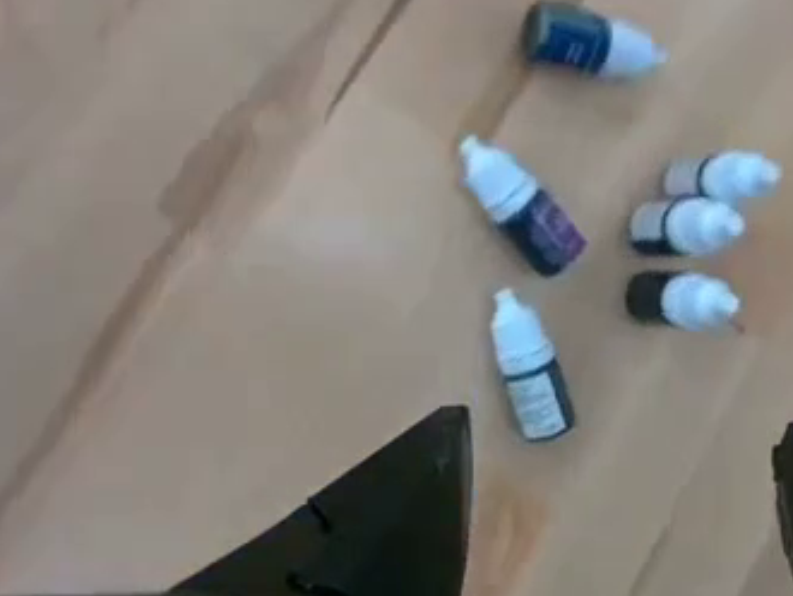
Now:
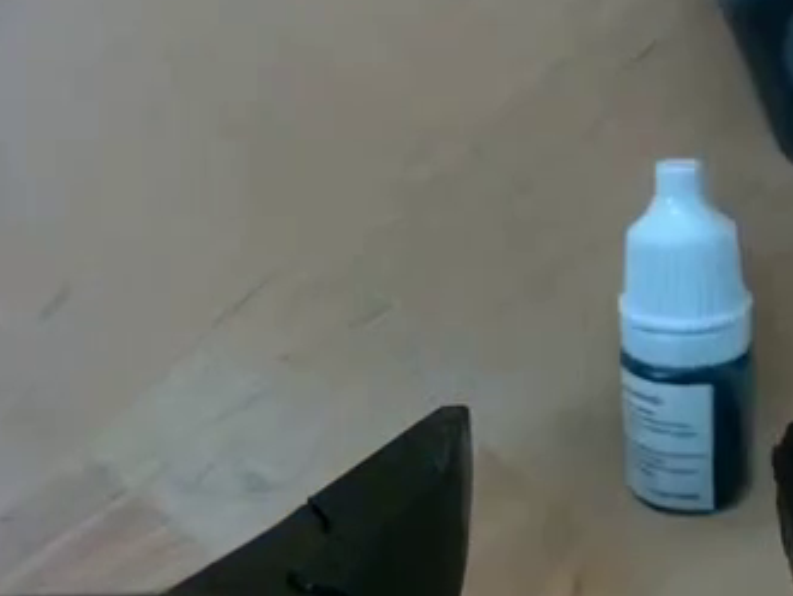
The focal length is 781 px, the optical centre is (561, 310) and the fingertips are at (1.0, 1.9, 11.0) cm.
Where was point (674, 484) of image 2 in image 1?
[545, 422]
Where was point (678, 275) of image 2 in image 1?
[519, 332]
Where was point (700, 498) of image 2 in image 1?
[558, 425]
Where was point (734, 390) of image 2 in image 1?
[555, 372]
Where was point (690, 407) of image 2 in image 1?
[542, 384]
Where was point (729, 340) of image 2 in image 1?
[548, 351]
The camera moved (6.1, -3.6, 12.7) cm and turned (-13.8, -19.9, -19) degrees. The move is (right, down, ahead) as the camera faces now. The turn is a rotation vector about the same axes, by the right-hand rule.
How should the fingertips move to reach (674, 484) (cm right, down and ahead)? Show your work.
Same point in image 1: (545, 422)
Lens distortion: small
With the camera's turn undone = (545, 422) rotated by (13.8, 19.9, 19) degrees = (815, 270)
Shift in y = 270 - 484 = -214 px
Pixels from centre = 270 - 310 = -40 px
Depth = (focal length · move down - pixels from centre · move ahead) / shift = (781 · (-3.6) - (-40) · 12.7) / (-214) = (-2811.6 - (-508)) / (-214) = -2303.6 / (-214) = 10.8 cm
Right of the camera = (x - centre x) · depth / focal length = (674 - 561) · 10.8 / 781 = 1.6 cm
Down from the camera = (y - centre y) · depth / focal length = (484 - 310) · 10.8 / 781 = 2.4 cm
From the fingertips = (right, down, depth) - fingertips = (1.6, 2.4, 10.8) - (1.0, 1.9, 11.0) = (0.6, 0.5, -0.2) cm
If I closed now, would that point be between the fingertips? yes
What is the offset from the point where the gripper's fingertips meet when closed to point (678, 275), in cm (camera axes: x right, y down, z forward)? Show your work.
Same point in image 1: (519, 332)
Lens distortion: small
With the camera's turn undone = (519, 332) rotated by (13.8, 19.9, 19) degrees = (823, 171)
Shift in x = 823 - 678 = 145 px
Pixels from centre = 823 - 561 = 262 px
Depth = (focal length · move right - pixels from centre · move ahead) / shift = (781 · 6.1 - 262 · 12.7) / 145 = (4764.1 - 3327.4) / 145 = 1436.7 / 145 = 9.9 cm
Right of the camera = (x - centre x) · depth / focal length = (678 - 561) · 9.9 / 781 = 1.5 cm
Down from the camera = (y - centre y) · depth / focal length = (275 - 310) · 9.9 / 781 = -0.4 cm
From the fingertips = (right, down, depth) - fingertips = (1.5, -0.4, 9.9) - (1.0, 1.9, 11.0) = (0.5, -2.3, -1.1) cm
If I closed now, would that point be between the fingertips? no
